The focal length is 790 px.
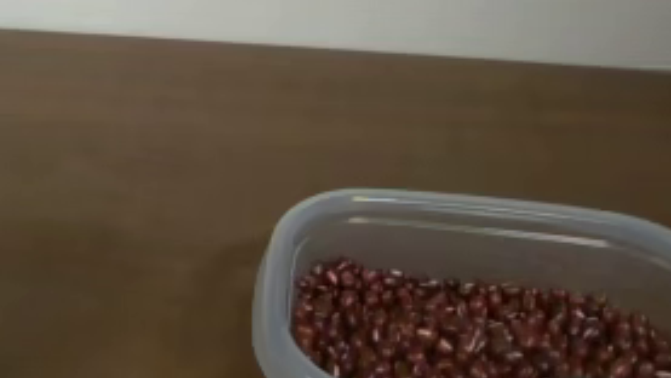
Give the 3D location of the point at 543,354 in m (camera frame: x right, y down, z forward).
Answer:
(0.069, 0.056, 0.298)

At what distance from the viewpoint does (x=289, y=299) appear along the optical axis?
275 mm

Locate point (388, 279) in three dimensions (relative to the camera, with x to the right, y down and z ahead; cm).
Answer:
(1.9, 3.4, 31.8)

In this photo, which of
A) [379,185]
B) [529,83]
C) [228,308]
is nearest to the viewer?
[228,308]

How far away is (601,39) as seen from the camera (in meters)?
0.623

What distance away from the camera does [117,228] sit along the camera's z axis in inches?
15.93

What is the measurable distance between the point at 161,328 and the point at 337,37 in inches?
13.10

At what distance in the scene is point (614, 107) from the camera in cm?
57.8

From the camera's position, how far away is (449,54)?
2.058ft

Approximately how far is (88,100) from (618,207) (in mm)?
329

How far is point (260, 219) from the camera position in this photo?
1.396 ft

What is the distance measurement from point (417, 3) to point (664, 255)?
33.7 cm

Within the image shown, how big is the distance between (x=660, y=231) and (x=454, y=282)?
0.075m

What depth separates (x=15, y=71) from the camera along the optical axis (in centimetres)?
54.6

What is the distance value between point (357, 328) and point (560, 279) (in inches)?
3.42

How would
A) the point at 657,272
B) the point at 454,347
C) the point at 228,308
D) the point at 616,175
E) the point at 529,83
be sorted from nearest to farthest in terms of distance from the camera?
the point at 454,347, the point at 657,272, the point at 228,308, the point at 616,175, the point at 529,83

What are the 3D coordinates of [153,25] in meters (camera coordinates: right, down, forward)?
(-0.145, -0.131, 0.610)

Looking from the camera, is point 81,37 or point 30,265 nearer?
point 30,265

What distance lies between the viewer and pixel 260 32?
2.021 ft

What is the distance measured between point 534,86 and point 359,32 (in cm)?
13.0

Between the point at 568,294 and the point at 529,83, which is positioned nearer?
the point at 568,294

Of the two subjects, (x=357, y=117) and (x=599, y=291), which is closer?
(x=599, y=291)

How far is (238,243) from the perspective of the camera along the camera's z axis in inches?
16.03
